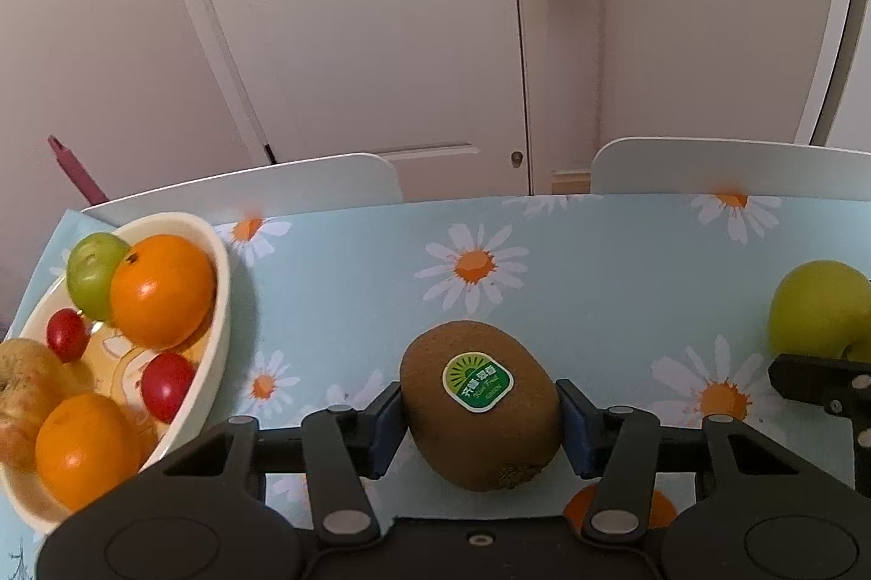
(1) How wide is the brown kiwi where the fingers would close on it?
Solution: 0.046m
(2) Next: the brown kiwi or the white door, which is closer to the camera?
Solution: The brown kiwi
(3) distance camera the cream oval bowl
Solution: 0.164m
